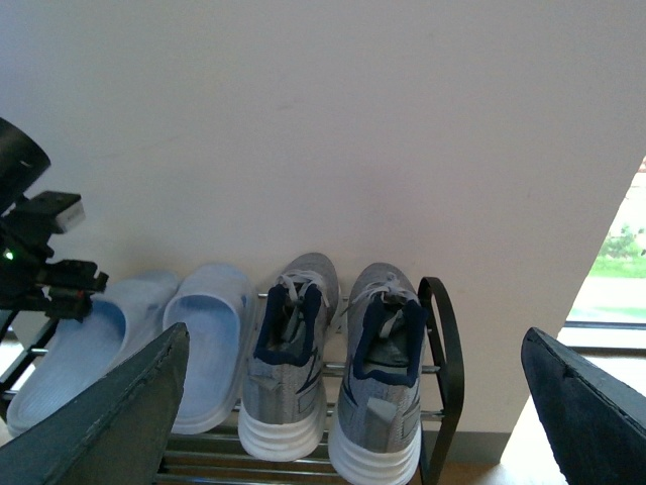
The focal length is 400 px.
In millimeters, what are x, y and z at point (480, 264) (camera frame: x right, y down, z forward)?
(218, 23, 555)

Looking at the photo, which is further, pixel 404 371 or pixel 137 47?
pixel 137 47

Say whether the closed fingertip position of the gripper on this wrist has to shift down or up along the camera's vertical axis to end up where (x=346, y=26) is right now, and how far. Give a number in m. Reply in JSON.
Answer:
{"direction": "up", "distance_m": 0.250}

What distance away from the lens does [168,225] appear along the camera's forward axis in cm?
54.1

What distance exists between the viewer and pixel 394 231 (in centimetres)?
53.3

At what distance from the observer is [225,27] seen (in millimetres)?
415

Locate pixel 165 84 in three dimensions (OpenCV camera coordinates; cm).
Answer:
(-17.7, -18.2, 44.6)

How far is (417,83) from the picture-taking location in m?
0.439

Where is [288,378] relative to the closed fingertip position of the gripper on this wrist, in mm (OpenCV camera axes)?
(-38, 91, 248)

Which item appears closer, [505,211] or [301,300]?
[301,300]

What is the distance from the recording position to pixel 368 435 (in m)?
0.329

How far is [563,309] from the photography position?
0.591m

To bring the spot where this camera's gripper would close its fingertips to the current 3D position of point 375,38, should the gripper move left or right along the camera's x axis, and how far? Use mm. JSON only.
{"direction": "right", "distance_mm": 47}

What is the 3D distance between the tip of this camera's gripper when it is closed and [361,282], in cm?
40.0

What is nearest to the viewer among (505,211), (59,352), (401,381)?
(401,381)

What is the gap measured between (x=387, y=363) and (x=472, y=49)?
13.15 inches

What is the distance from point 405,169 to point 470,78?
0.397 feet

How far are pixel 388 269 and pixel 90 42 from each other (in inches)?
16.78

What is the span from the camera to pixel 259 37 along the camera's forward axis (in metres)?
0.419

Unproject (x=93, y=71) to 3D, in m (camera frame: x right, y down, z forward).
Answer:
(-0.254, -0.195, 0.440)

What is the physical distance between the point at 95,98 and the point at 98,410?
1.600ft

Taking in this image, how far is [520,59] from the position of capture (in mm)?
424

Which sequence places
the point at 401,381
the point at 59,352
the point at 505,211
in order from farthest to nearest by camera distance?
the point at 505,211 → the point at 59,352 → the point at 401,381

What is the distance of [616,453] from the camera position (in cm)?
7.1

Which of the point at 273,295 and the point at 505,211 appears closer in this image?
the point at 273,295

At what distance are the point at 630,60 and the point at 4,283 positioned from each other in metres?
0.623

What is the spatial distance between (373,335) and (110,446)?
29.8 centimetres
